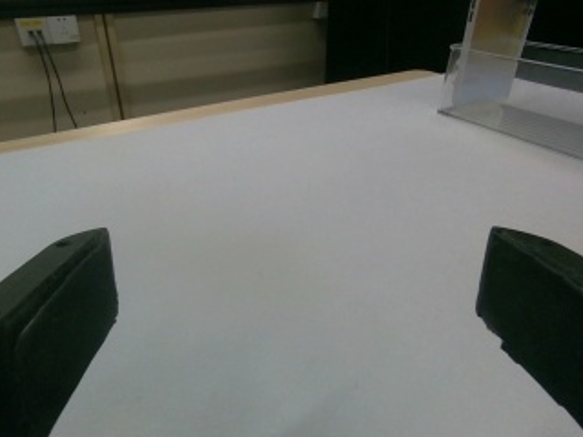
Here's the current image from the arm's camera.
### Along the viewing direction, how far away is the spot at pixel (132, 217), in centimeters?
26.6 cm.

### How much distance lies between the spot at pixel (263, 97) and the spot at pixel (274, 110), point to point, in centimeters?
11.9 cm.

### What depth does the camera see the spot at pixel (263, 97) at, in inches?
22.3 in.

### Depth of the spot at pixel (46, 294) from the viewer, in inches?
2.6 in.

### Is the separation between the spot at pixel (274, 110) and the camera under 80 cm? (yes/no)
Yes.

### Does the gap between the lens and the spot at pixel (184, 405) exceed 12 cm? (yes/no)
Yes.

